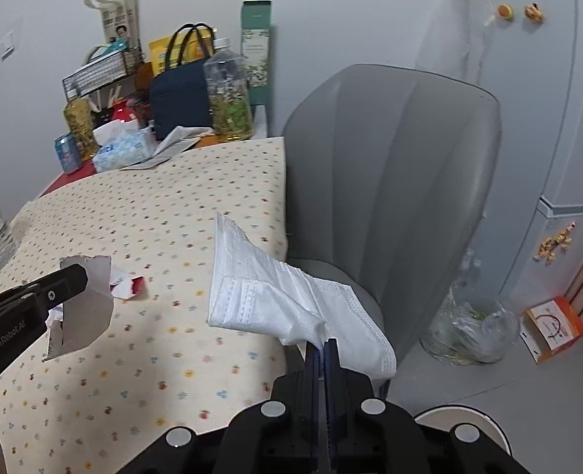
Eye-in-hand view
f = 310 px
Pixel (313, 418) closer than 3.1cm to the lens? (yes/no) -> no
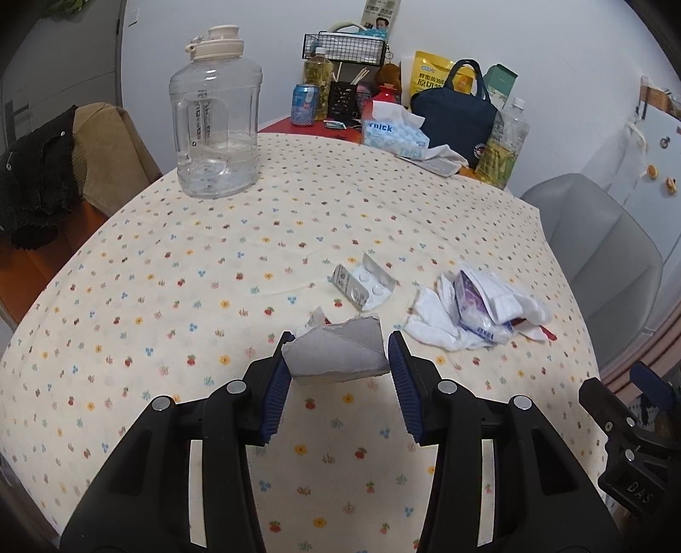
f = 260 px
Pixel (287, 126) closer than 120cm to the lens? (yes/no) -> yes
